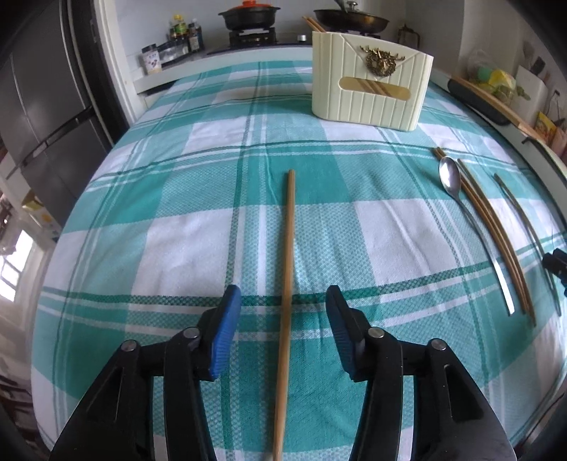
Prompt: Length of the straight line joining the chopstick at 288,248 and the point at 297,173 in centimetres? A rough figure will do.
Response: 8 cm.

Prompt: Who is nearer to the camera, the chopstick at 288,248 or the point at 352,151?
Response: The chopstick at 288,248.

Prompt: How long would a straight line from the point at 222,124 to the utensil holder at 372,88 be in centimetres? A rough figure will do.
Response: 21 cm.

Prompt: What is the distance between the camera and the utensil holder at 372,88 in centimetres? A rough figure will do.
Response: 21 cm.

Prompt: Give me the range from the camera to the point at 287,236. (Unit: centimetres) A rough figure will do.
Response: 16 cm.

Prompt: depth from camera for the point at 140,333
(Unit: centimetres) A rough figure will do.
Response: 12 cm.

